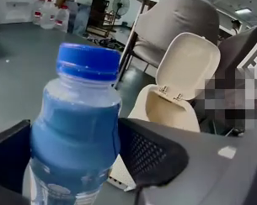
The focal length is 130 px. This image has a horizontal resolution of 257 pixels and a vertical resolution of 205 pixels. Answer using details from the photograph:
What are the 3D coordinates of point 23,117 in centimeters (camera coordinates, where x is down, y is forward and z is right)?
(12.2, 55.3, -54.3)

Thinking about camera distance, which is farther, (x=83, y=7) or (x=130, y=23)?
(x=130, y=23)

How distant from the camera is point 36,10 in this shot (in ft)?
4.554

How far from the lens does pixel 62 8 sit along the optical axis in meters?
1.617

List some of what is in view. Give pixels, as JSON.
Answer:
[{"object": "bottle", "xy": [76, 124]}]

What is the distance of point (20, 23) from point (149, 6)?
7.031ft

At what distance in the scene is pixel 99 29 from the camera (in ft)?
10.846

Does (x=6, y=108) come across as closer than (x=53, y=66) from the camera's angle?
Yes

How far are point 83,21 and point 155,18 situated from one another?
2768mm

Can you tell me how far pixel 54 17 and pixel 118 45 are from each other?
1.621m

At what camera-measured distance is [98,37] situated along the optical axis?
3.142 metres

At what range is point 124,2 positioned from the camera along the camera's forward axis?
406.6 centimetres

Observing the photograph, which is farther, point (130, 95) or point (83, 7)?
point (83, 7)

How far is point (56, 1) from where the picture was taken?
190.1 cm

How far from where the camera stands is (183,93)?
1.761ft

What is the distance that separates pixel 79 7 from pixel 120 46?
4.369 ft

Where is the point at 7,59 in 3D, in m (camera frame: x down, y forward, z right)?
(-0.306, 0.726, -1.018)

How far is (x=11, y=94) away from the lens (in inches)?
22.91
